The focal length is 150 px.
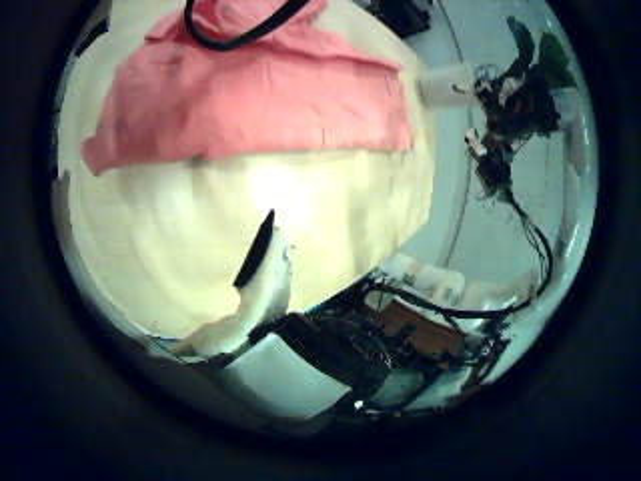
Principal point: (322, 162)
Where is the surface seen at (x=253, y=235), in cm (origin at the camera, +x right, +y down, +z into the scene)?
(-10.2, 10.7, 19.6)

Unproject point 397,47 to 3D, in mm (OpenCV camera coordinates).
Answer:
(248, -382, 390)

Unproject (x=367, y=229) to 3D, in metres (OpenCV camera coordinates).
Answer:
(0.111, 0.168, 0.351)

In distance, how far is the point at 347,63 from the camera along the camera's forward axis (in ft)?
0.832

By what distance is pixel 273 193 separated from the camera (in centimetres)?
21.2

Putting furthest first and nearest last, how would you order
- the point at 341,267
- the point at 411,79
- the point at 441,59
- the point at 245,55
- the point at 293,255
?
1. the point at 441,59
2. the point at 411,79
3. the point at 341,267
4. the point at 293,255
5. the point at 245,55

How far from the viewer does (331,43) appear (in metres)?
0.232

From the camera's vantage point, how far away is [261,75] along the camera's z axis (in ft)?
0.533

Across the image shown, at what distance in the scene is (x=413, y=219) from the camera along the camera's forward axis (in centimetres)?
53.2

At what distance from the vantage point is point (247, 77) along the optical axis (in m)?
0.152

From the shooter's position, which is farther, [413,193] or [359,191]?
[413,193]

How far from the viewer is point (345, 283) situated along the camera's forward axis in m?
0.330

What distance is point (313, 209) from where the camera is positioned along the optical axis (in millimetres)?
255

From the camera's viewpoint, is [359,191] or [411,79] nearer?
[359,191]

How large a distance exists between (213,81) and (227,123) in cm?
5.1

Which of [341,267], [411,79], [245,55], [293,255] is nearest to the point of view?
[245,55]

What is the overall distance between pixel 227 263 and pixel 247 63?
274mm

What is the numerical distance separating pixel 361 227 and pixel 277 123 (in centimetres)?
29.6

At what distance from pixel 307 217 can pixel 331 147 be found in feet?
0.417

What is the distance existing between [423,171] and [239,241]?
2.103 feet

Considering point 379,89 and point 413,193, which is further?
point 413,193

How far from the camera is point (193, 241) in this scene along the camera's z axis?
145 millimetres

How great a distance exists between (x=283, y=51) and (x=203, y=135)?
0.147m
